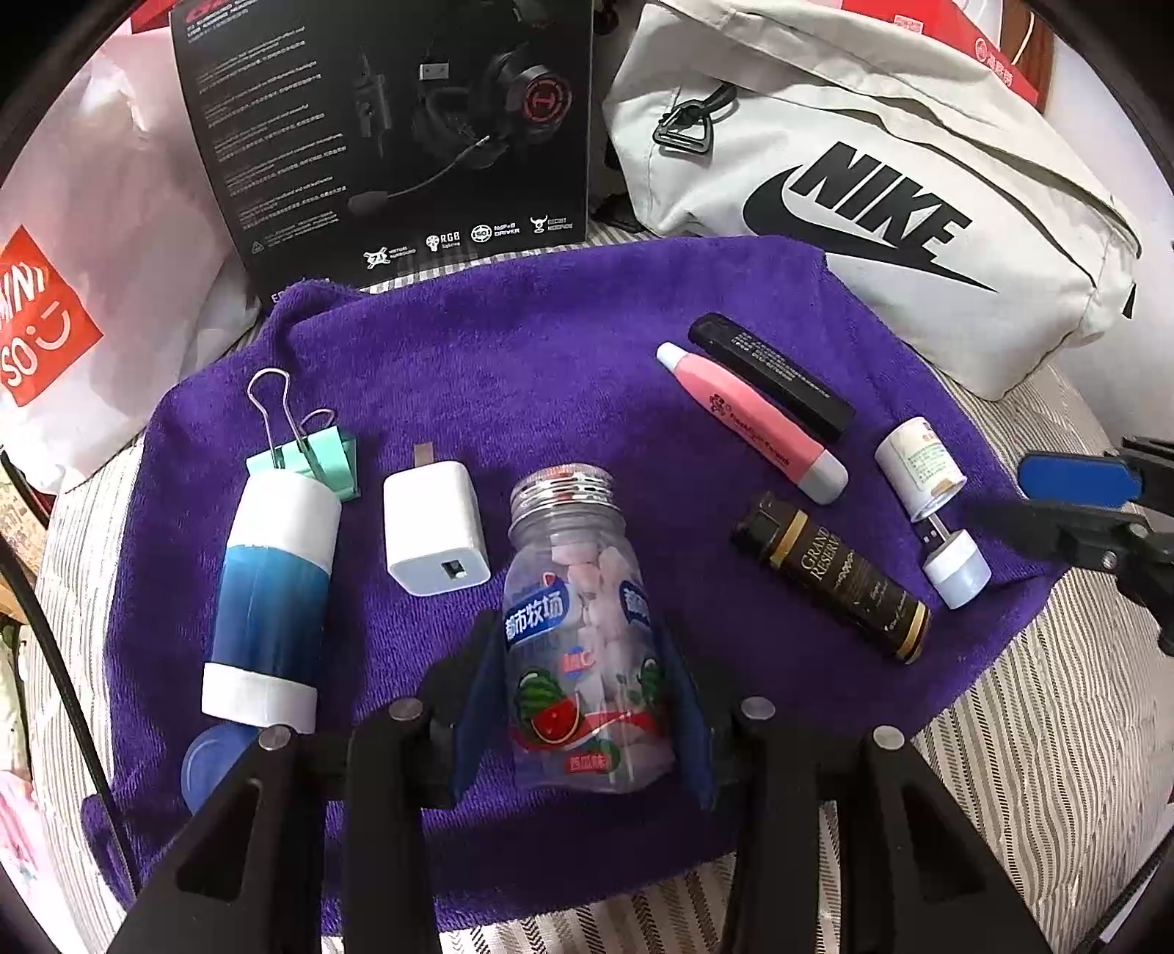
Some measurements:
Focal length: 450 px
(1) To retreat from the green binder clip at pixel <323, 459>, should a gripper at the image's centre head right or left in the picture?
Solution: right
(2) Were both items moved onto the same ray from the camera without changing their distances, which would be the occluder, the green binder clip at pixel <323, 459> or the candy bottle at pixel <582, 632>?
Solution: the candy bottle
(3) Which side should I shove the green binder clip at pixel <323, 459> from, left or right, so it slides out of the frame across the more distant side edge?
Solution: left
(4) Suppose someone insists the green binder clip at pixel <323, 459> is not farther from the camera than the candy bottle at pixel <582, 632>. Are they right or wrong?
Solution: wrong
